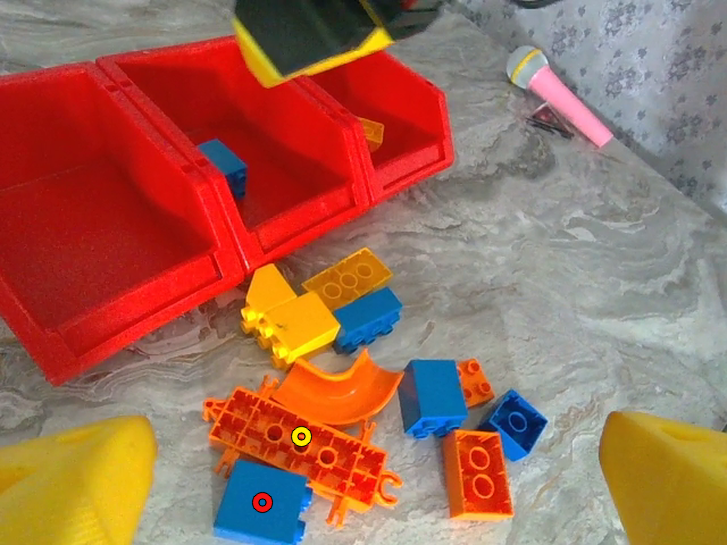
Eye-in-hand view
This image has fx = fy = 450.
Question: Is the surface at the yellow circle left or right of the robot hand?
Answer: left

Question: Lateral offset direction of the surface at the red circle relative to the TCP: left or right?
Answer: left

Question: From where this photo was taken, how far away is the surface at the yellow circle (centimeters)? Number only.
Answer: 24.8

